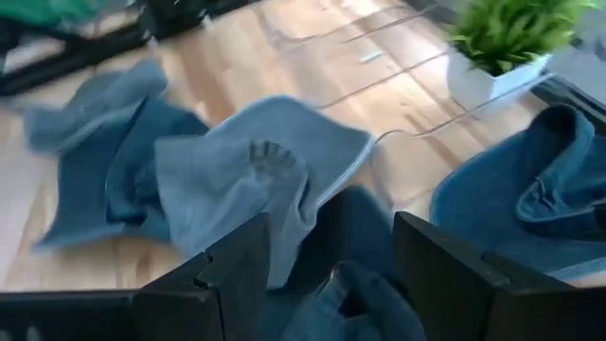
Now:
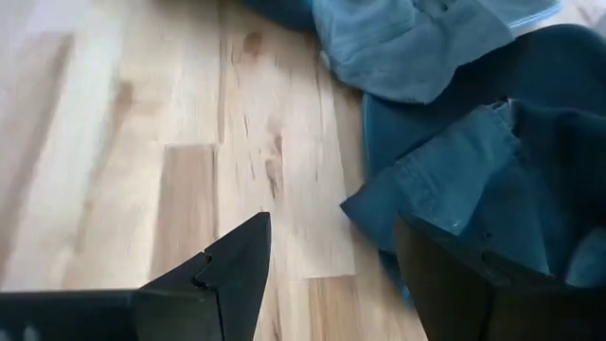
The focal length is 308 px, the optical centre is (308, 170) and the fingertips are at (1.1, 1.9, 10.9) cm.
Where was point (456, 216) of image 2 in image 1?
out of view
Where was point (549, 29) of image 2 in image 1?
[349, 189]
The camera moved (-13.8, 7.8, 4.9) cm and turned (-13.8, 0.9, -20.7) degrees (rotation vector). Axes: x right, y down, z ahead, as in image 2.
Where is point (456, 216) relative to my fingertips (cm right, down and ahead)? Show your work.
Same point in image 1: out of view, so can't triangulate
Depth ≈ 17.2 cm
Right of the camera = (x − centre x) × depth ÷ focal length = (456 − 308) × 17.2 ÷ 308 = 8.3 cm
Down from the camera = (y − centre y) × depth ÷ focal length = (216 − 170) × 17.2 ÷ 308 = 2.6 cm
Offset = (right, down, depth) − fingertips = (8.3, 2.6, 17.2) − (1.1, 1.9, 10.9) = (7.2, 0.7, 6.3) cm
Between the fingers? no
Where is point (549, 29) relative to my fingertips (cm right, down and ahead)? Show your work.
Same point in image 1: (349, 189)
Lens distortion: small
Corrected for the turn = (349, 189) rotated by (13.8, -0.9, 20.7) degrees = (348, 129)
Shift in x = 348 − 549 = -201 px
Pixels from centre = 348 − 308 = 40 px
Depth = (focal length × move right − pixels from centre × move ahead) ÷ shift = (308 × (-13.8) − 40 × 4.9) ÷ (-201) = (-4250.4 − 196) ÷ (-201) = -4446.4 ÷ (-201) = 22.1 cm
Right of the camera ≈ 17.5 cm
Down from the camera ≈ -10.3 cm
Offset = (right, down, depth) − fingertips = (17.5, -10.3, 22.1) − (1.1, 1.9, 10.9) = (16.4, -12.2, 11.2) cm
Between the fingers? no
